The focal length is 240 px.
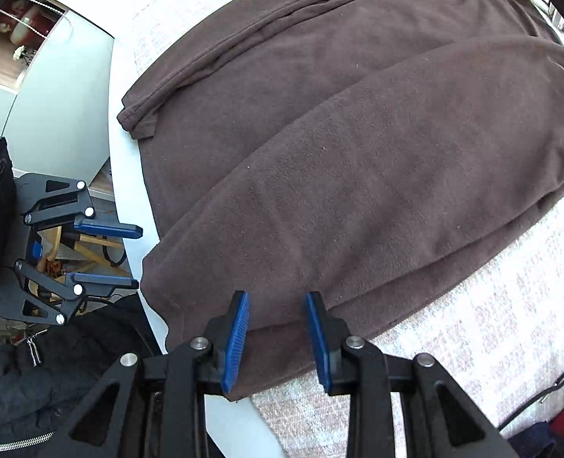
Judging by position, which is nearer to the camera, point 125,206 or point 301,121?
point 301,121

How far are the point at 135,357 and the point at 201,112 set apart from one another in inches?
8.40

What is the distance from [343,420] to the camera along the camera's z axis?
0.120 metres

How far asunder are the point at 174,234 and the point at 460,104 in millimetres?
237

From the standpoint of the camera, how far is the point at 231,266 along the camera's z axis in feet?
0.489

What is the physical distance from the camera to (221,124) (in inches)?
7.60

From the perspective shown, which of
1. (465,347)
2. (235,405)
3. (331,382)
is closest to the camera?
(331,382)

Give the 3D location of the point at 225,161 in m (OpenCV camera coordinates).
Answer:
(-0.044, -0.054, 0.183)

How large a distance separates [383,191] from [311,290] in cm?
6.9

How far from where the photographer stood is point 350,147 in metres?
0.136

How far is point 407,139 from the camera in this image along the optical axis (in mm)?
126

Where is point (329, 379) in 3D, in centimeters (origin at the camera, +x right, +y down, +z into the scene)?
(1.7, 5.1, 6.9)

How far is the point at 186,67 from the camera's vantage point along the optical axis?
0.212 metres

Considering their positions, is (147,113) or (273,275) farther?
(147,113)

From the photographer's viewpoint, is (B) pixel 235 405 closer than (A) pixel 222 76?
Yes

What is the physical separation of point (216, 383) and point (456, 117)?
20.1 centimetres

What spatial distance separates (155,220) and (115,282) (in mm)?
70

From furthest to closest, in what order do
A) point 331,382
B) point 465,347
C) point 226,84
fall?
point 226,84, point 465,347, point 331,382

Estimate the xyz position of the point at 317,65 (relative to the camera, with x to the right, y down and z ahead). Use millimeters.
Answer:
(32, -142, 173)

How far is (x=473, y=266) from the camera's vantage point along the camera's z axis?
0.110m

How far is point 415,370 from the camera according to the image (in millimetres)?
65

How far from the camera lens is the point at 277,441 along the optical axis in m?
0.132

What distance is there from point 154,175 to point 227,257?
129 millimetres
